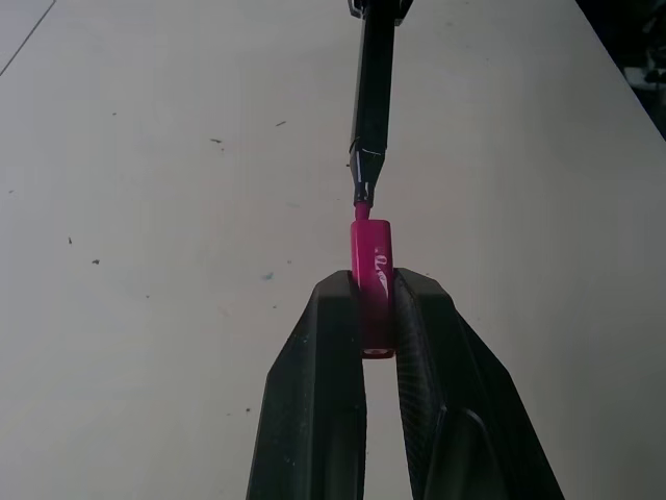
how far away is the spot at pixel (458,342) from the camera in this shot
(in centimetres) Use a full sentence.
In this image, the depth of the spot at pixel (458,342) is roughly 7.0cm.
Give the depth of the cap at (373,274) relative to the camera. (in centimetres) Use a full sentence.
In camera coordinates, the cap at (373,274) has a depth of 9.7cm.
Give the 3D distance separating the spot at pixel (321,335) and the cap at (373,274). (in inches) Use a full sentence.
A string stretched from the spot at pixel (321,335) to the cap at (373,274) would measure 1.2in.
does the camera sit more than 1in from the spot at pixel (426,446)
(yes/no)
yes
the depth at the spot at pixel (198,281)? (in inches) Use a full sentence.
The estimated depth of the spot at pixel (198,281) from the camera is 6.5in.
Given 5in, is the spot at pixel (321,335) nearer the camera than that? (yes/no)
yes
